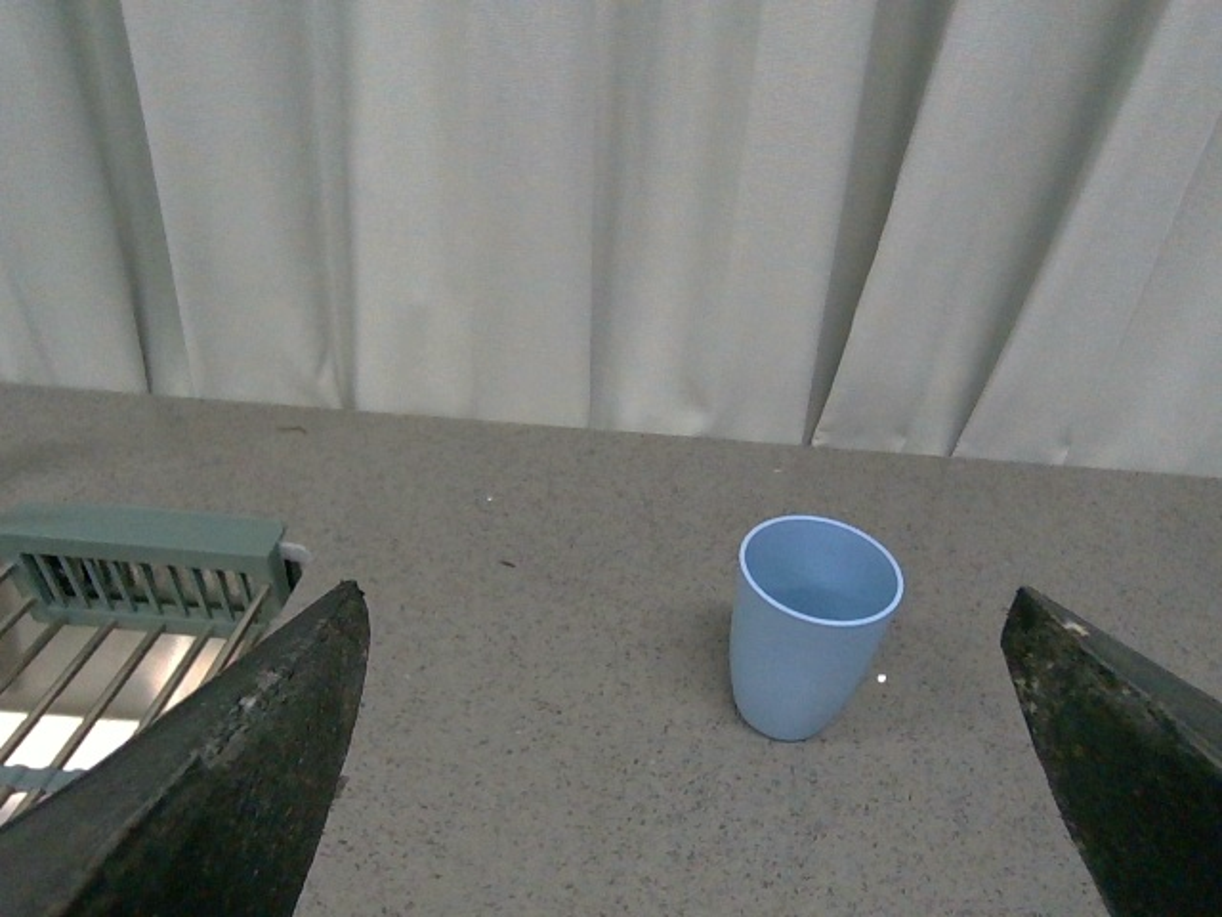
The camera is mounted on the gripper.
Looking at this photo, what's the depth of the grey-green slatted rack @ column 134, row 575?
approximately 0.509 m
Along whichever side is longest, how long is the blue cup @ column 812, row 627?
approximately 0.118 m
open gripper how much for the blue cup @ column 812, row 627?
approximately 0.071 m
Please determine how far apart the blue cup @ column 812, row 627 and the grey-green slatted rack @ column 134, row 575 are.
approximately 0.444 m
